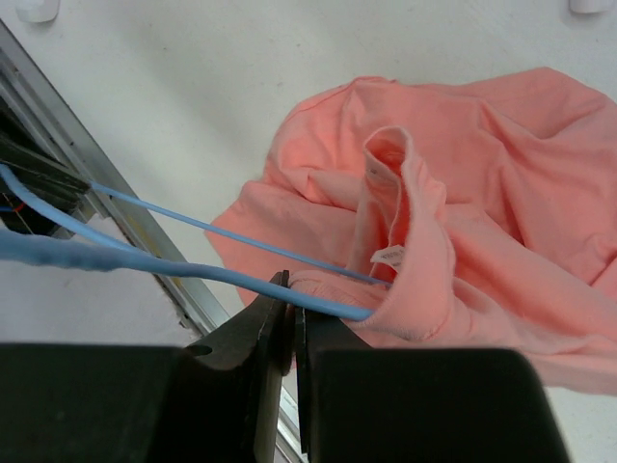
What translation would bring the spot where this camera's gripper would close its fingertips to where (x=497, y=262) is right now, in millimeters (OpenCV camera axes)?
(157, 4, 149)

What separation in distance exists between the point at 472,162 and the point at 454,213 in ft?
0.178

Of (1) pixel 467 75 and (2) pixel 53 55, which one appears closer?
(1) pixel 467 75

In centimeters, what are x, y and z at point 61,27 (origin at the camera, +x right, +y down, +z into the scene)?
(-29.7, -25.2, 44.8)

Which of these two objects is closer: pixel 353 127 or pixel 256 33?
pixel 353 127

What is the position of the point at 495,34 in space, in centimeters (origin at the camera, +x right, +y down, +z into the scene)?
(17.7, -19.3, 35.6)

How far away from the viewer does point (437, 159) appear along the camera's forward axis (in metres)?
0.352

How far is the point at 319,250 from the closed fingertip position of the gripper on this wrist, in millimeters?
219

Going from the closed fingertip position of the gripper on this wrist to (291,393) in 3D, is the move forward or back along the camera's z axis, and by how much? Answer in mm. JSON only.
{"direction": "back", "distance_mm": 101}

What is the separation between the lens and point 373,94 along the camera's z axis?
1.162 feet

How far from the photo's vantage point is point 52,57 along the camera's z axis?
0.451 meters

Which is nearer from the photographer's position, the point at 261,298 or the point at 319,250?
the point at 261,298

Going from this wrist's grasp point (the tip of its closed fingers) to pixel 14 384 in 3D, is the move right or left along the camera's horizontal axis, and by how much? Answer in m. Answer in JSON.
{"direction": "left", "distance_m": 0.019}

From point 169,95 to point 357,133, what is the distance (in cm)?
22.0

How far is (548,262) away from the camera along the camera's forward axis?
11.70 inches

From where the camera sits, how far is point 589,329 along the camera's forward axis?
0.281 meters

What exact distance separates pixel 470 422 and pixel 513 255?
306 mm

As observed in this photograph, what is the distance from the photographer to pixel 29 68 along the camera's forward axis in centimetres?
46.6

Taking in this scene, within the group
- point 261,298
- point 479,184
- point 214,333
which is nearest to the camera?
point 214,333

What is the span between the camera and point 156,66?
42.4cm

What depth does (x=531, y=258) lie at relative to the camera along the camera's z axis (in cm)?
29.8

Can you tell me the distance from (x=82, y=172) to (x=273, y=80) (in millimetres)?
259

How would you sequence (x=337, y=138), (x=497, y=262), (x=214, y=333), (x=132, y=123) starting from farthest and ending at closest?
(x=132, y=123), (x=337, y=138), (x=497, y=262), (x=214, y=333)

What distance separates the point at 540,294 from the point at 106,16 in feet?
1.753

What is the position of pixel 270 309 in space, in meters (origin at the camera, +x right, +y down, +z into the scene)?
(-0.010, 0.019, 0.102)

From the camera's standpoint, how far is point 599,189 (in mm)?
318

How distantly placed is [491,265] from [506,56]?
20.5 centimetres
